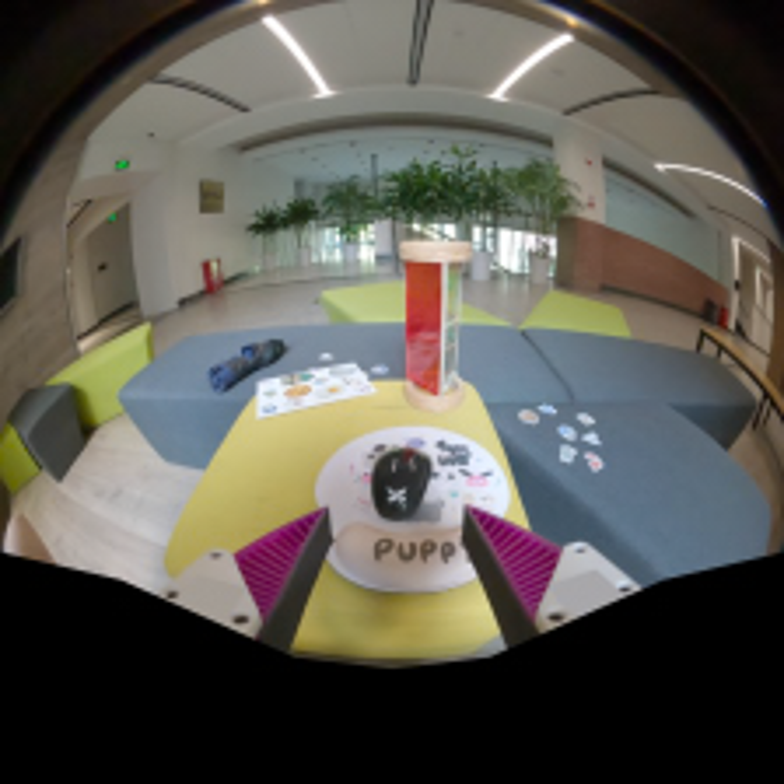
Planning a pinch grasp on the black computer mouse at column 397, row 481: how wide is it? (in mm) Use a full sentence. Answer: Width-wise, the black computer mouse at column 397, row 481 comes in at 54 millimeters.
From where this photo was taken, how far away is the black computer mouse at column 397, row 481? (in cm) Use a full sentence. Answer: The estimated depth of the black computer mouse at column 397, row 481 from the camera is 30.0 centimeters.
